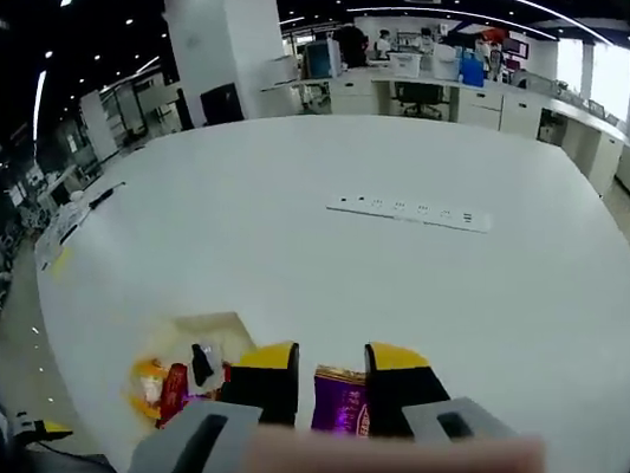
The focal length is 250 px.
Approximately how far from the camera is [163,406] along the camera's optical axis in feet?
0.656

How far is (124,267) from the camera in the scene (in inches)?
16.83

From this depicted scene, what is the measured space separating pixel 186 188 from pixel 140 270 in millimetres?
310

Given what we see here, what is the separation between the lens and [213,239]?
1.458ft

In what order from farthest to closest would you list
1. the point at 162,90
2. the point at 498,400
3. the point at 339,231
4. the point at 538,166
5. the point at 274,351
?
the point at 162,90 → the point at 538,166 → the point at 339,231 → the point at 498,400 → the point at 274,351

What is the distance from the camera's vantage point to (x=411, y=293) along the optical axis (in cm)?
29.5

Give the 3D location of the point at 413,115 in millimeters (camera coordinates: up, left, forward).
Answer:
(1668, -1322, 2951)

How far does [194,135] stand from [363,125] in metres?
0.928

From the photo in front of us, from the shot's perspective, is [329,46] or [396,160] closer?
[396,160]

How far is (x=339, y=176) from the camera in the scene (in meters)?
0.538

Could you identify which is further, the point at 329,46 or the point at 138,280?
the point at 329,46

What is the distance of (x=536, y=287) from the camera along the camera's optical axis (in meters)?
0.247

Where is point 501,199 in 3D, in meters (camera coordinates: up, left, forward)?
(0.075, -0.374, 0.398)

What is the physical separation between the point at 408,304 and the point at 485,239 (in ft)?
0.603

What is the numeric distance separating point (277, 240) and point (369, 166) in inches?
11.59

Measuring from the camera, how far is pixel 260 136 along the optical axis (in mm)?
865

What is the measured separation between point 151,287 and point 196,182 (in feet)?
1.242

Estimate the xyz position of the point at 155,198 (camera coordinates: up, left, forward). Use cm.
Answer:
(11.5, 49.0, 64.8)

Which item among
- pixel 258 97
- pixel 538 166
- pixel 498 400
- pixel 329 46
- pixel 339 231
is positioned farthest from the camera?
pixel 258 97

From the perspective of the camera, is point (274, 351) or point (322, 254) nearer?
point (274, 351)

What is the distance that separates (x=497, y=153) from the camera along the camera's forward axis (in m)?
0.545

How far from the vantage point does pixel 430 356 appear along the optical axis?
9.04 inches

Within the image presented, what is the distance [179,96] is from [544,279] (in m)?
4.051
